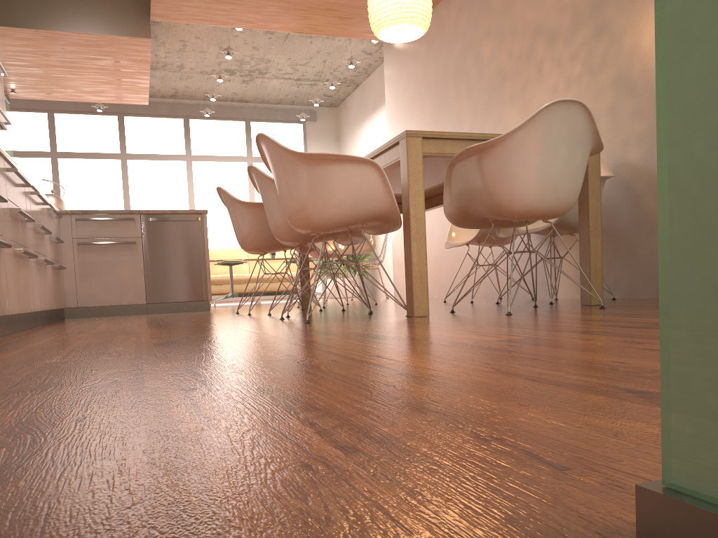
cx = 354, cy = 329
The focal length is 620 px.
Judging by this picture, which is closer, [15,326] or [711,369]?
[711,369]

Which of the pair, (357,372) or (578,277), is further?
(578,277)

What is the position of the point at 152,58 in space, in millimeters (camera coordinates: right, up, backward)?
(-2748, 3688, -8429)

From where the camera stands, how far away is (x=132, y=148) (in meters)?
10.0

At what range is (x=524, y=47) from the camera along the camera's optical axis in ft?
15.3

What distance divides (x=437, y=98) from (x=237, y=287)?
4098 mm

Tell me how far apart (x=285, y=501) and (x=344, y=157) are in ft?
7.83

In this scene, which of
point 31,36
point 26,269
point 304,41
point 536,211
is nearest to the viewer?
point 536,211

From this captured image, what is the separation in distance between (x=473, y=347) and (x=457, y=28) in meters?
5.08

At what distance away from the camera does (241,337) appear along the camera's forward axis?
199 centimetres

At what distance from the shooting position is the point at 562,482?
424 mm

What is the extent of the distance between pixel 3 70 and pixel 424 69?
148 inches

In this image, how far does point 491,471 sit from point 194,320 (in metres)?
3.27

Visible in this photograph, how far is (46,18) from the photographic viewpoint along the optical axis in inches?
222

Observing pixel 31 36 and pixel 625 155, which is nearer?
pixel 625 155

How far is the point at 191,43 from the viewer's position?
8.00 metres

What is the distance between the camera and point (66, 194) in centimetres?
973

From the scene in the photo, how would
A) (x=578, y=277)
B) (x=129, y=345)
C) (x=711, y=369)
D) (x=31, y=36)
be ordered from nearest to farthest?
1. (x=711, y=369)
2. (x=129, y=345)
3. (x=578, y=277)
4. (x=31, y=36)

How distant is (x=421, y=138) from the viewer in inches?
106

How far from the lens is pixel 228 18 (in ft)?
19.6

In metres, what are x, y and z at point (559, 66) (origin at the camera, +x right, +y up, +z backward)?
(1.42, 1.82, -4.30)

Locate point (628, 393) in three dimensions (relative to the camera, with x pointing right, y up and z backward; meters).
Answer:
(0.32, -0.08, -0.73)

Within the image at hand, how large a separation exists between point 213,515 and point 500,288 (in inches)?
184
